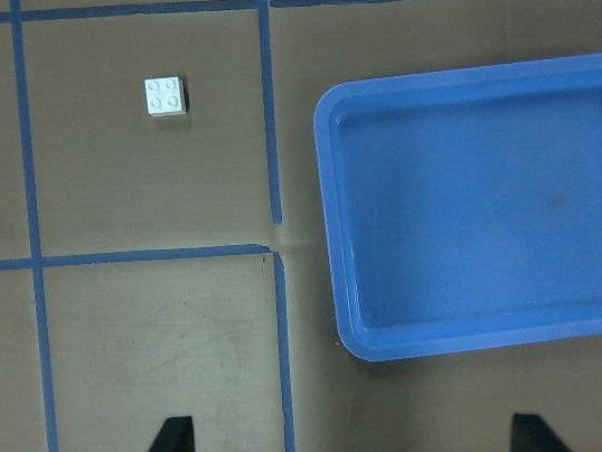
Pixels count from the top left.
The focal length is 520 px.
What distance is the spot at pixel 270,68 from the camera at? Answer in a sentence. The depth of the spot at pixel 270,68 is 0.517 m.
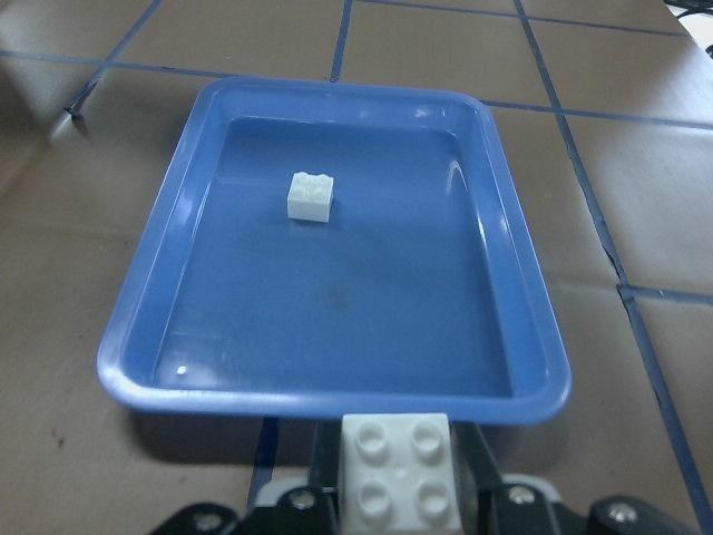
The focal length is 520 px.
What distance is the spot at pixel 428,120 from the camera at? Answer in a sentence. The depth of the spot at pixel 428,120 is 0.501 m.
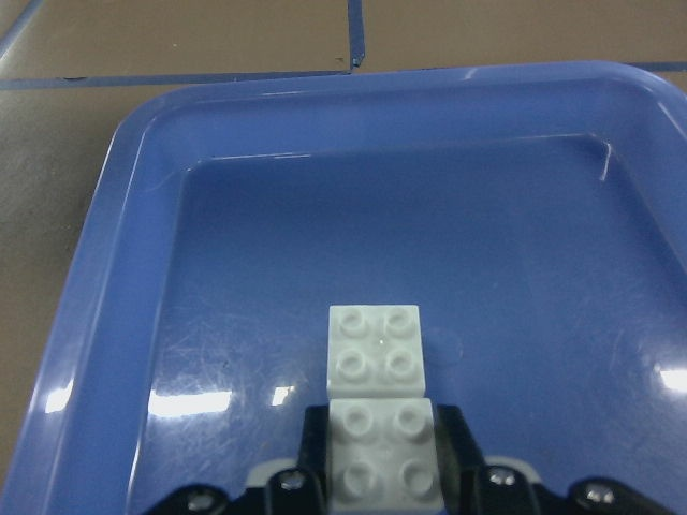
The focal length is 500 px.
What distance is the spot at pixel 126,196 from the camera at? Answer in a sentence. The depth of the spot at pixel 126,196 is 0.208 m.
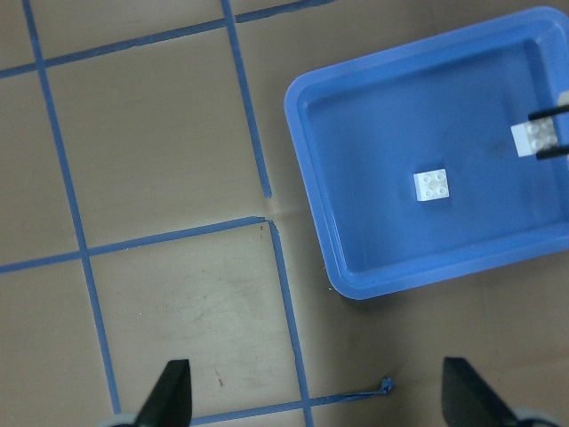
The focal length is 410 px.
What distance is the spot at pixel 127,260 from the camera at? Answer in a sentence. The depth of the spot at pixel 127,260 is 0.519 m.
